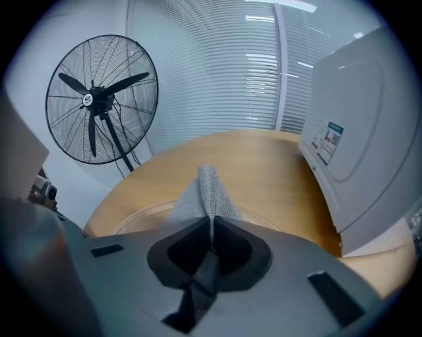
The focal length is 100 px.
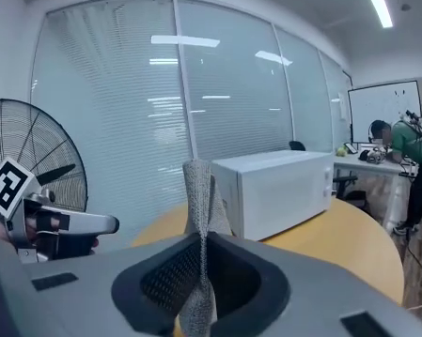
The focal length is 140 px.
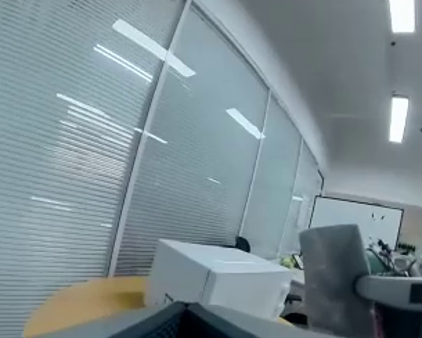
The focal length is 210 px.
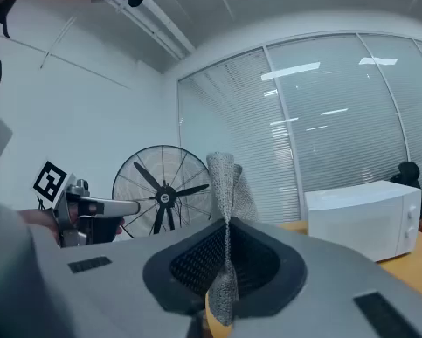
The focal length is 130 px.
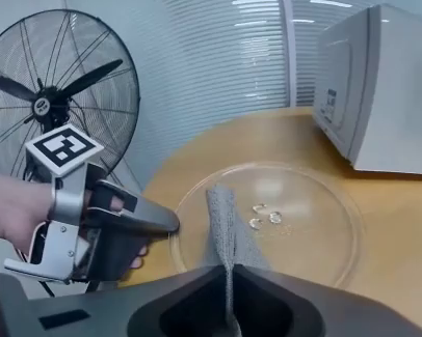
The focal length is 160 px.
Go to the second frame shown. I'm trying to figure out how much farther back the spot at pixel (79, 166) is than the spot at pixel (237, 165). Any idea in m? 0.089 m
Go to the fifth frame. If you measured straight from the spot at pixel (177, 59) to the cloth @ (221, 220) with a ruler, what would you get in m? 0.834 m
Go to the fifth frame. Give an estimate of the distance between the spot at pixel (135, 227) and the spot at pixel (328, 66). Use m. 0.451 m
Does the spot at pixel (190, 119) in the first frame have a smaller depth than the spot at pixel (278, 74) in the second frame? yes
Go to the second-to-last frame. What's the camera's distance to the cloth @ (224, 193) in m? 0.114 m
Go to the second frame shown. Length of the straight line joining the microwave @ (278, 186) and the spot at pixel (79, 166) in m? 0.889 m
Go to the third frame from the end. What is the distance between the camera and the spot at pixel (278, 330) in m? 0.069 m
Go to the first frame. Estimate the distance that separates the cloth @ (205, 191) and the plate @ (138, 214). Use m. 0.110 m
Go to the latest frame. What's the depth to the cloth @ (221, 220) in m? 0.115 m
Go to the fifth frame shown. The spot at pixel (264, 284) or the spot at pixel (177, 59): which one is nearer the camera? the spot at pixel (264, 284)
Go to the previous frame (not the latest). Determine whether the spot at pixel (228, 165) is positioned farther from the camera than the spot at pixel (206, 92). no
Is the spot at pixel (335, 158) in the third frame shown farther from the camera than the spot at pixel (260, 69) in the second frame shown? yes
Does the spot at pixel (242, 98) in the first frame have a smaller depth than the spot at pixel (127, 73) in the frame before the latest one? yes
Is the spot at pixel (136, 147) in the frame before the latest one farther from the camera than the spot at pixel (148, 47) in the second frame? yes
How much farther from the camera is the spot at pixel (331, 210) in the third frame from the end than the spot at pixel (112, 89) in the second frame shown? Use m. 1.929 m
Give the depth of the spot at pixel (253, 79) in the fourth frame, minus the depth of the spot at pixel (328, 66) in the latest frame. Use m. 0.766 m
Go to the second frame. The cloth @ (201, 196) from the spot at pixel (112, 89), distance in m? 0.983 m
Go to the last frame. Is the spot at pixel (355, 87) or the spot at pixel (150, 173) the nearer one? the spot at pixel (355, 87)
